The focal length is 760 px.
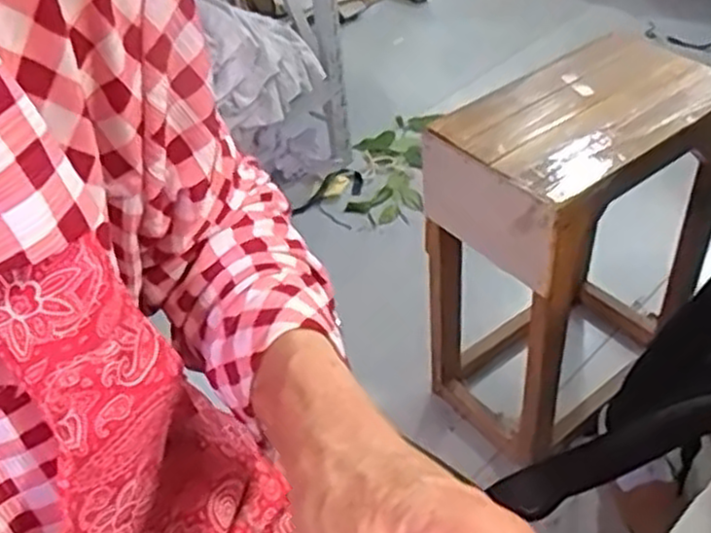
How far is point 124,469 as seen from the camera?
29.7 cm

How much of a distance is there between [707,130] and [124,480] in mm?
901

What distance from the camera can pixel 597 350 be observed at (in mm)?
1395

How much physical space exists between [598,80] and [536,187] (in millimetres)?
244

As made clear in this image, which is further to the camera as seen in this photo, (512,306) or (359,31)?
(359,31)

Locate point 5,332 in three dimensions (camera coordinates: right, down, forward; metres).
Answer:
(-0.108, 0.020, 0.230)

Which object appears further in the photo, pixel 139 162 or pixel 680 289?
pixel 680 289

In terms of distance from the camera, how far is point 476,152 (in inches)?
37.82

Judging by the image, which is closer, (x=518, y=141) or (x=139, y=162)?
(x=139, y=162)

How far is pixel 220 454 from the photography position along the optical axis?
408 millimetres

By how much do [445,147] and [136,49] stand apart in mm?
747

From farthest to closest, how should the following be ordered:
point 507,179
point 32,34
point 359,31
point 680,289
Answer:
1. point 359,31
2. point 680,289
3. point 507,179
4. point 32,34

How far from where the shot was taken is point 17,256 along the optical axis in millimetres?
198

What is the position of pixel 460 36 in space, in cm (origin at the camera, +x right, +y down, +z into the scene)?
(35.3, -77.4, 253.6)

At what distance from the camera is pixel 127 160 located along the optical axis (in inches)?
10.88

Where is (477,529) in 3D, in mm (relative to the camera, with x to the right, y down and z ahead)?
(32, 70, 204)

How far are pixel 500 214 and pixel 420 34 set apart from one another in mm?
1770

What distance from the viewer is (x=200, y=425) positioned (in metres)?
0.415

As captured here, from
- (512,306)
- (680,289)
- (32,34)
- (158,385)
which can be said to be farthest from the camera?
(512,306)

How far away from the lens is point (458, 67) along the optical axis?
99.20 inches

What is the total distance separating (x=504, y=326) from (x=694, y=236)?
0.384m

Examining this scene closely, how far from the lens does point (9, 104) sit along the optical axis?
0.192 m

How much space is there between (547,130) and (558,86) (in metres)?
0.100
